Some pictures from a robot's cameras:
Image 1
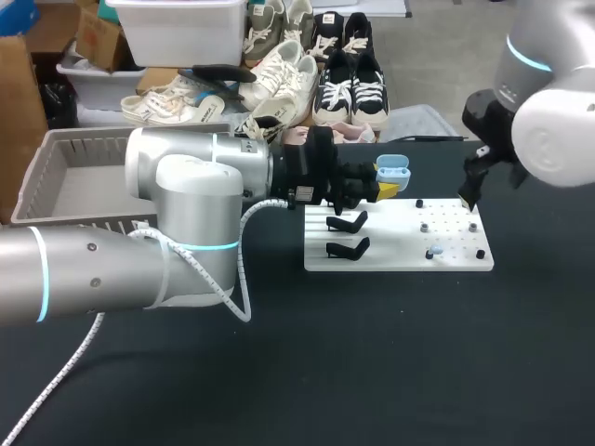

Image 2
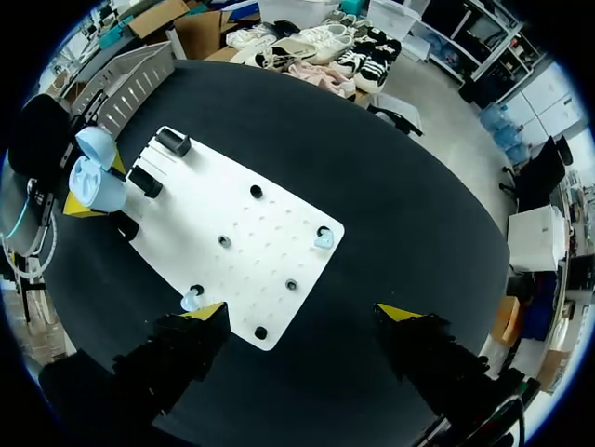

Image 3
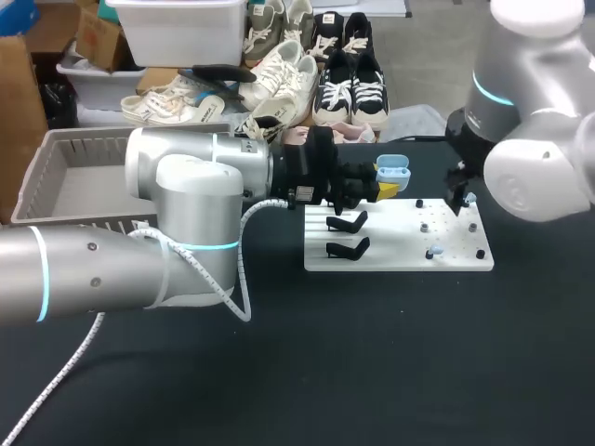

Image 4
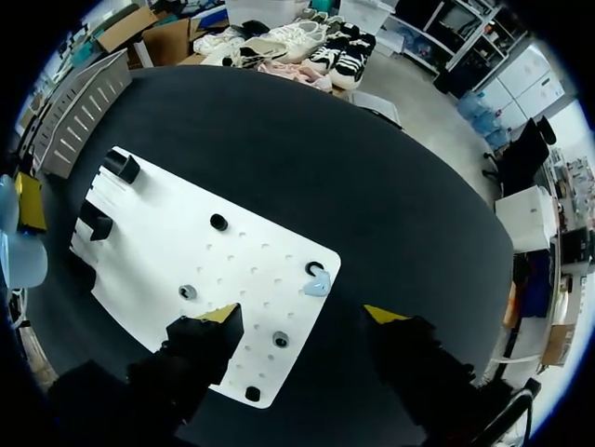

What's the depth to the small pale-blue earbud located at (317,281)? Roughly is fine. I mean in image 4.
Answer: 0.12 metres
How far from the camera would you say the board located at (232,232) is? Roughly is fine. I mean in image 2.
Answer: 0.19 metres
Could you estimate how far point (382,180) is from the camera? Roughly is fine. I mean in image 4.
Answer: 0.18 metres
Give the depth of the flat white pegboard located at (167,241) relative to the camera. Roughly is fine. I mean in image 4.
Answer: 0.14 metres
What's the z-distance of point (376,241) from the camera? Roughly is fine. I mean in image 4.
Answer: 0.17 metres
